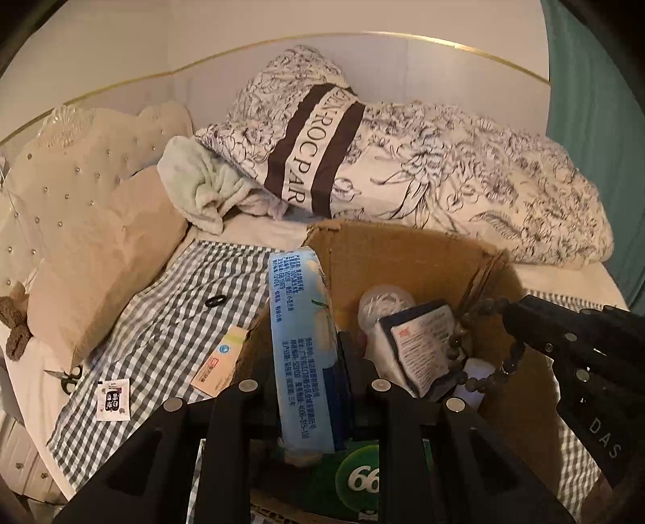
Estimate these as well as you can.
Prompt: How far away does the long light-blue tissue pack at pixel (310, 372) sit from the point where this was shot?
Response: ~6.8 cm.

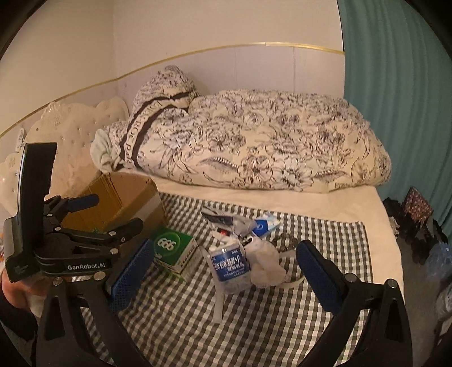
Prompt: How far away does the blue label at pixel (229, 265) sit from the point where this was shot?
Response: ~28.1 cm.

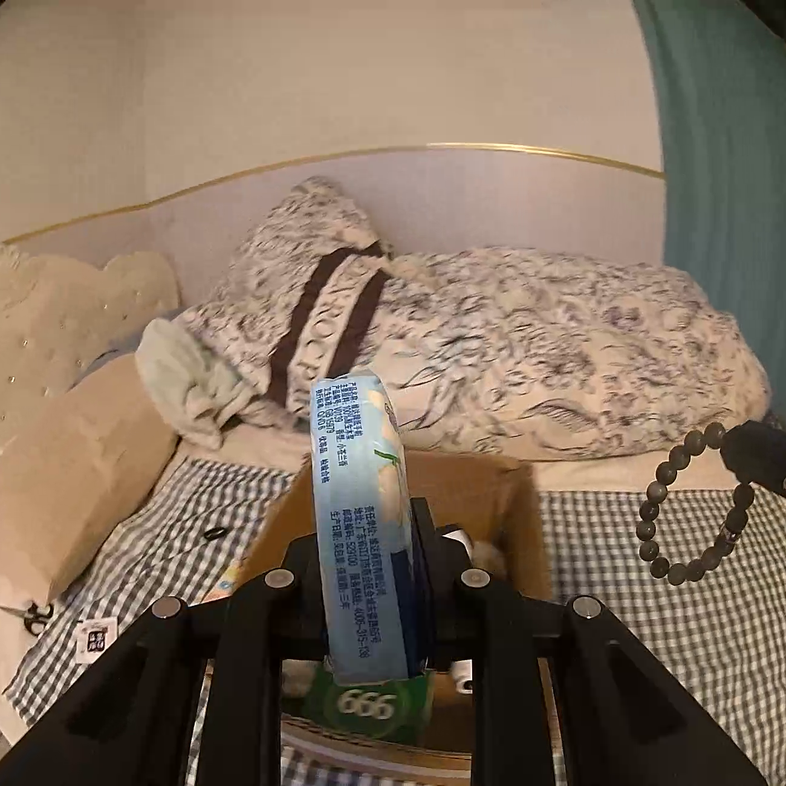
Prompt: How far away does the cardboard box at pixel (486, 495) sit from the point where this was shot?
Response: ~36.9 cm.

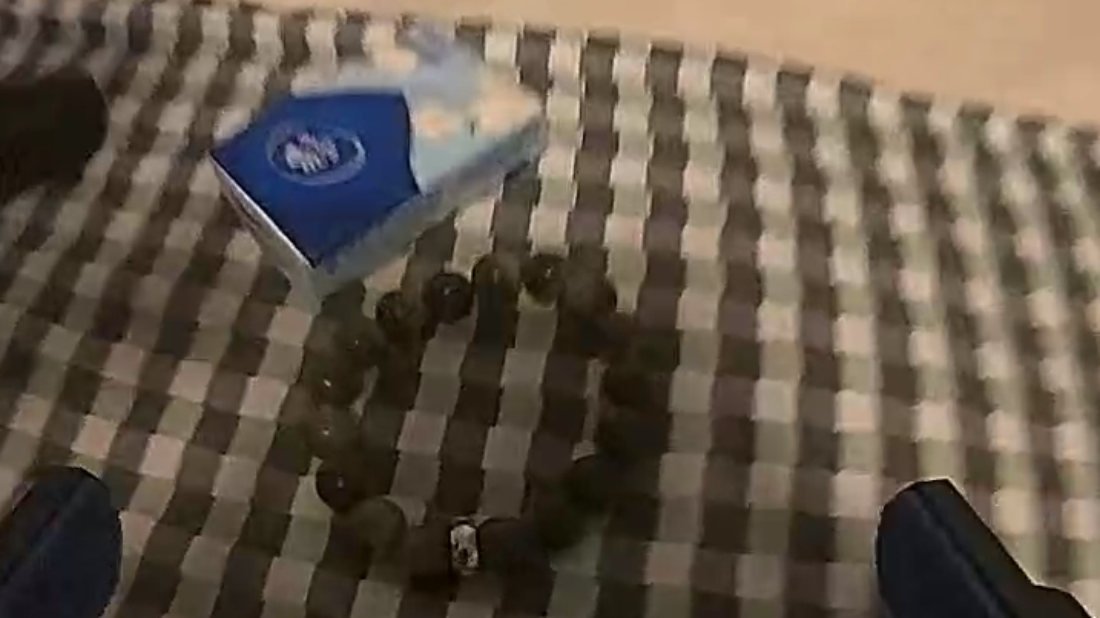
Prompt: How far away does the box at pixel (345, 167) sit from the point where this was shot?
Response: ~22.2 cm.

